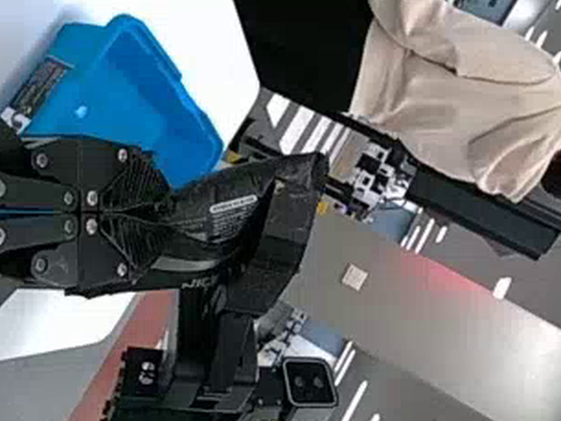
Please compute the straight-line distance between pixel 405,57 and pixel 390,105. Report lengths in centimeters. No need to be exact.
14 cm

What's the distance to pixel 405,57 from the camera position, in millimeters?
1025 mm

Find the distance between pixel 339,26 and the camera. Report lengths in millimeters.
1061 mm

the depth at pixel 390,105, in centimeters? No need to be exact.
112 cm

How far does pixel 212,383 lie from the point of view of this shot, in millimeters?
244 mm

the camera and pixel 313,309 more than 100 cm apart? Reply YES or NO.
YES

